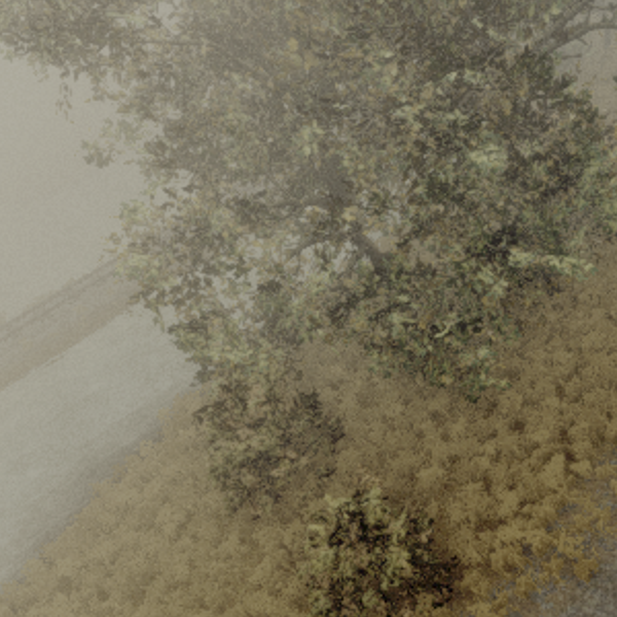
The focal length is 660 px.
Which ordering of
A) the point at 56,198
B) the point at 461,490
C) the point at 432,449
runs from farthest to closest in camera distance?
the point at 56,198 > the point at 432,449 > the point at 461,490

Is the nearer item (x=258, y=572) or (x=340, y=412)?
(x=258, y=572)

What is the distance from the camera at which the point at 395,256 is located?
1292 cm

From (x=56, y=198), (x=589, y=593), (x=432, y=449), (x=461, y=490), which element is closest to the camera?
(x=589, y=593)

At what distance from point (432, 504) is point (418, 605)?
2.38 metres

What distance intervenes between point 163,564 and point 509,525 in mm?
8314

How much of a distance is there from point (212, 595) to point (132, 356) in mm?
15007

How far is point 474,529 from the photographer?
1224 cm

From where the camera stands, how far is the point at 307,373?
1973 centimetres

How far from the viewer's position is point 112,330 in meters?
31.0

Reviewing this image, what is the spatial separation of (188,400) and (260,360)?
726cm

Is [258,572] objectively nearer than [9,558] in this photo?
Yes

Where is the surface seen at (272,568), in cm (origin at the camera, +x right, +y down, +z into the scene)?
(-74, 566, 1394)

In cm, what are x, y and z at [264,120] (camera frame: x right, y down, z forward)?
(-72, -377, 1504)

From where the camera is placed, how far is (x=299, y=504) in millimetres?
14870

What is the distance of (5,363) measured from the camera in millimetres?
31395

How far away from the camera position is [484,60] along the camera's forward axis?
10972mm

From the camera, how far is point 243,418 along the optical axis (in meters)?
15.2

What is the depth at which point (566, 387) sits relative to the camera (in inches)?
552

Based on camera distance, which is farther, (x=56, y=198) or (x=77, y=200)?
(x=56, y=198)

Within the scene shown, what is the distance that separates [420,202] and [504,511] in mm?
6239
